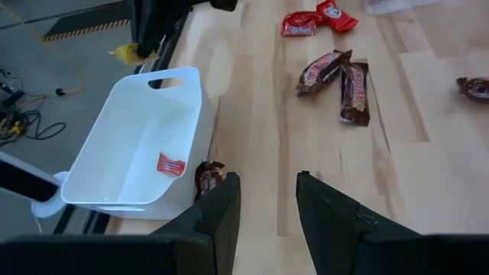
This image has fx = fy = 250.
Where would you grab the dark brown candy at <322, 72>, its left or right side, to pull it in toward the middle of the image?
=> Left.
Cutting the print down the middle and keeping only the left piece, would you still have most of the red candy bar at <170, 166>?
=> Yes.
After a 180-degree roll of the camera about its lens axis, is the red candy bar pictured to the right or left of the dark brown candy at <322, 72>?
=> Right.
